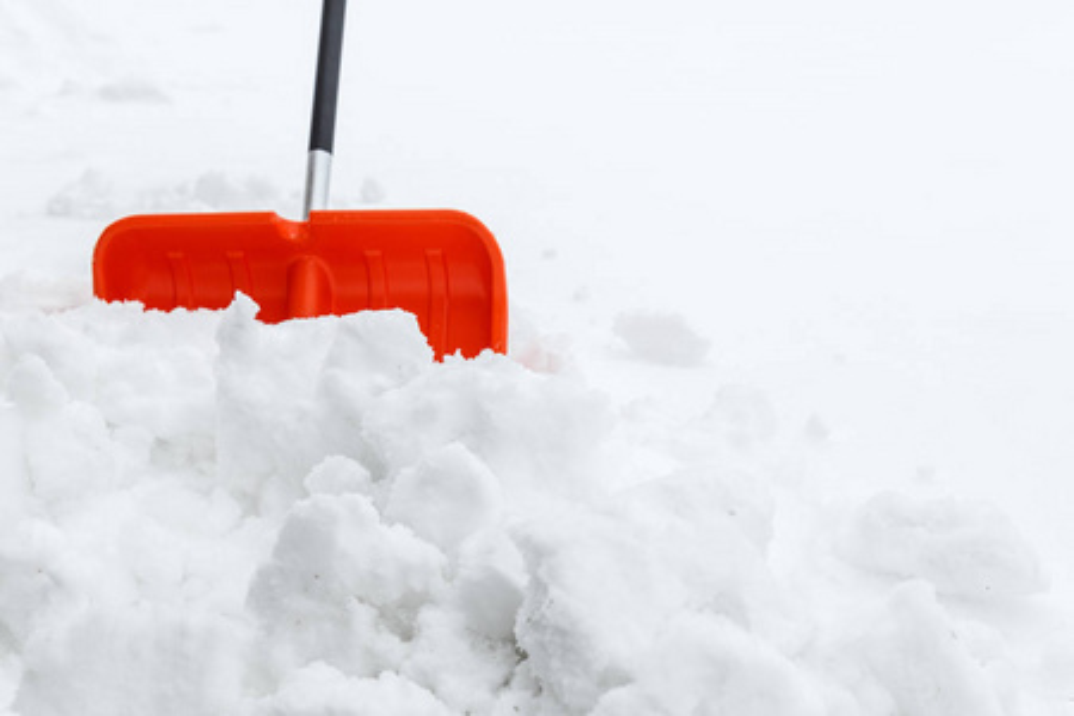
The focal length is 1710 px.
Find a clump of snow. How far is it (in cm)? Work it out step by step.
Location: (943, 547)
Edge pixels: (850, 523), (1041, 573)
Size in the image = √((1041 - 850)² + (573 - 523)²) = 197 px
Actual size ≈ 19.6 cm
Depth = focal length · actual size / size in the image = 1710 · 19.6 / 197 = 170.1 cm
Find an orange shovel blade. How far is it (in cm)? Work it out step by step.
Location: (318, 268)
Edge pixels: (94, 254), (504, 282)
Size in the image = √((504 - 94)² + (282 - 254)²) = 411 px
Actual size ≈ 49.5 cm
Depth = focal length · actual size / size in the image = 1710 · 49.5 / 411 = 205.9 cm
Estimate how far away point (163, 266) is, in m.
2.058
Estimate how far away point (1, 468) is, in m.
1.565
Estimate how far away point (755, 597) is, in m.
1.367
